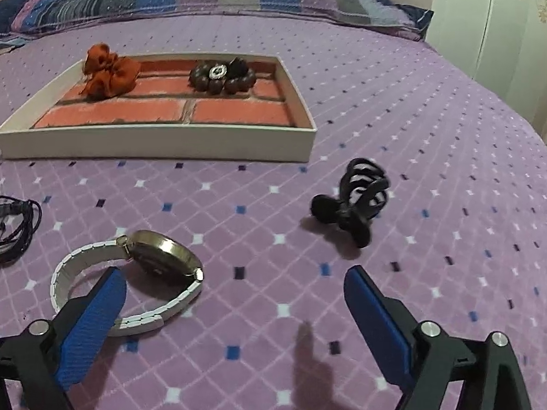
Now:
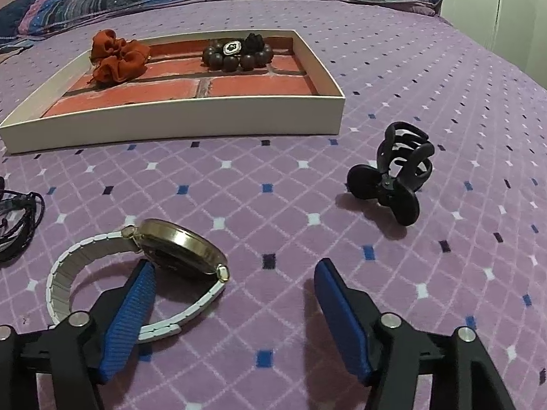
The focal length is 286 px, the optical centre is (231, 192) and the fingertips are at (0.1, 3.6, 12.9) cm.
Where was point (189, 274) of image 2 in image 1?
[172, 280]
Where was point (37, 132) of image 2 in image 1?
[32, 141]
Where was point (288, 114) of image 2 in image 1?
[264, 143]
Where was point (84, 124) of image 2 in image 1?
[77, 138]
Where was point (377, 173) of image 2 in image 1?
[336, 202]
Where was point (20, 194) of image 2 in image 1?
[18, 201]
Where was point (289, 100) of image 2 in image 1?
[265, 131]
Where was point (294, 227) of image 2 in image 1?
[262, 245]
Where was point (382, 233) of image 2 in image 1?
[338, 253]
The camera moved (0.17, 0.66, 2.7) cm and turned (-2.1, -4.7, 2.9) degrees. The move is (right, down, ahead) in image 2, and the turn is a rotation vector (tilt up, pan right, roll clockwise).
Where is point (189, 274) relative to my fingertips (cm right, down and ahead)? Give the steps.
Same point in image 1: (172, 280)
Lens distortion: too large to triangulate
Depth by eye ~ 12.8 cm
Right of the camera ~ -2.0 cm
Down from the camera ~ 3.8 cm
Offset = (right, down, depth) - fingertips = (-2.0, 3.8, 12.8) - (0.1, 3.6, 12.9) = (-2.1, 0.2, -0.1) cm
Would closing now pinch that exact spot? maybe
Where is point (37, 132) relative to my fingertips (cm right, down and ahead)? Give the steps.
Same point in image 1: (32, 141)
Lens distortion: too large to triangulate
Depth by eye ~ 22.0 cm
Right of the camera ~ -18.3 cm
Down from the camera ~ -5.6 cm
Offset = (right, down, depth) - fingertips = (-18.3, -5.6, 22.0) - (0.1, 3.6, 12.9) = (-18.4, -9.2, 9.1) cm
Would closing now pinch that exact spot? no
